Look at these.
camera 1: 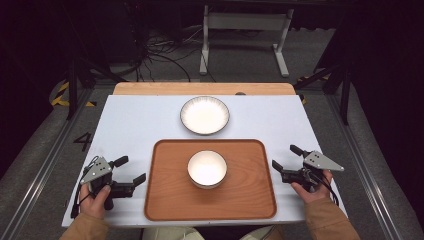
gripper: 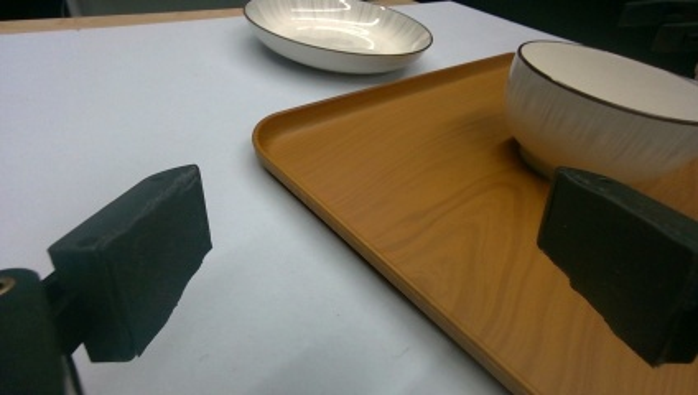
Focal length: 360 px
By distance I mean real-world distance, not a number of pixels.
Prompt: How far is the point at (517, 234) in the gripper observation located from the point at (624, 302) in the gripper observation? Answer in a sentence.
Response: I'd say 0.124 meters.

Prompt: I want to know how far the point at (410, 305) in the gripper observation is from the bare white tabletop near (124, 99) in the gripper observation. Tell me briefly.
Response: 0.228 meters or so.

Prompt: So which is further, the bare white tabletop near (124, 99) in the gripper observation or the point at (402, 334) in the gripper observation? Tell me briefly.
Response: the bare white tabletop near (124, 99) in the gripper observation

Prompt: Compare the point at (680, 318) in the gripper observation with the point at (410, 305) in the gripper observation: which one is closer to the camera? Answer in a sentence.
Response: The point at (680, 318) in the gripper observation is in front.

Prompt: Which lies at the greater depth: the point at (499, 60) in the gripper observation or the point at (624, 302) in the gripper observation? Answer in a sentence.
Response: It would be the point at (499, 60) in the gripper observation.

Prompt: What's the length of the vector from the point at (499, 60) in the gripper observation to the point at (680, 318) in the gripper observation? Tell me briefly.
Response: 0.392 meters

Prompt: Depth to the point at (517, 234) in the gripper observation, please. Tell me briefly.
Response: Depth: 0.189 meters.

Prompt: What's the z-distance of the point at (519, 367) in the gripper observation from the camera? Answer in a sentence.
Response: It's about 0.133 meters away.

